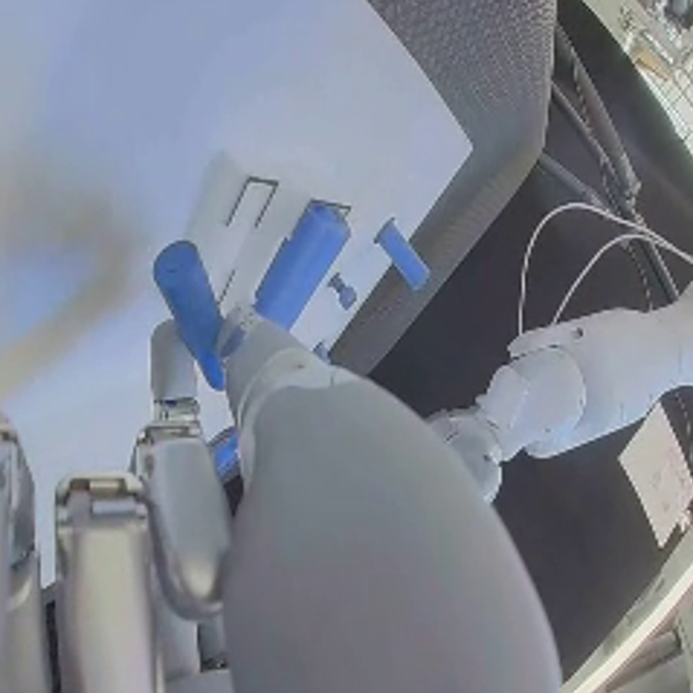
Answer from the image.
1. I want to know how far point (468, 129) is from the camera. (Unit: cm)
30.7 cm
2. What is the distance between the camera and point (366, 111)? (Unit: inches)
7.3 in
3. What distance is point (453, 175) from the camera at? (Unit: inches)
14.1 in
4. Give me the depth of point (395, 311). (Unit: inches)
24.2 in
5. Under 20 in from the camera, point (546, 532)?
no
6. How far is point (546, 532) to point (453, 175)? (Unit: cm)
97.6 cm
